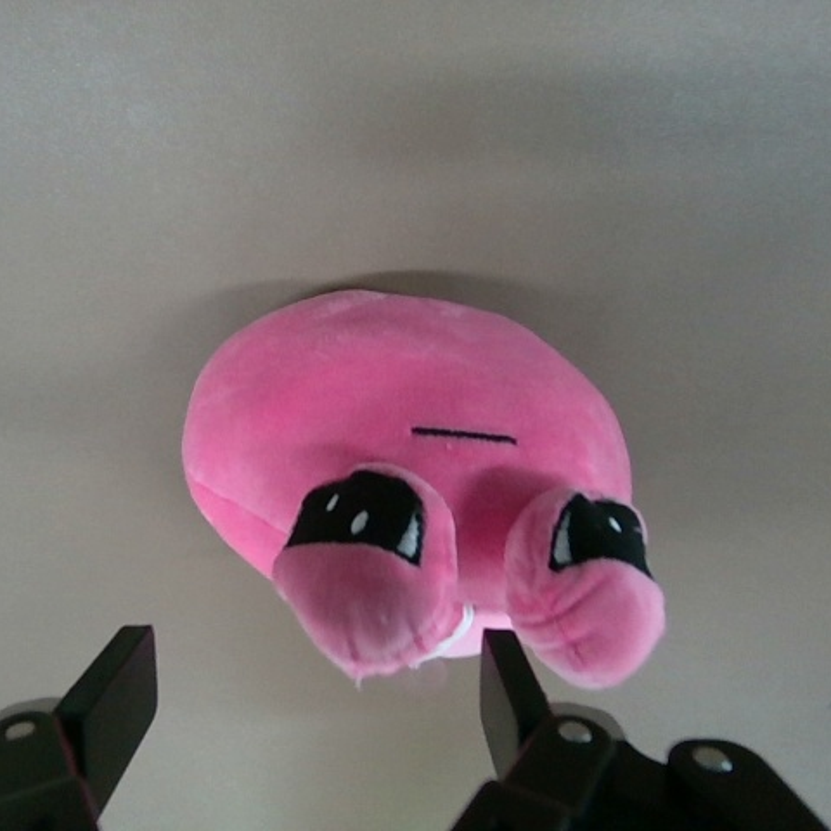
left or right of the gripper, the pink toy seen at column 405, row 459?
That's right.
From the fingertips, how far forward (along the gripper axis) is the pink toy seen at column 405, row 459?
Approx. 5.5 cm.
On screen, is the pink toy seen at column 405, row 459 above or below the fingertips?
In the photo, the pink toy seen at column 405, row 459 is above the fingertips.
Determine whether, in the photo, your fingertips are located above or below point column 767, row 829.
The fingertips appear above point column 767, row 829 in the photo.
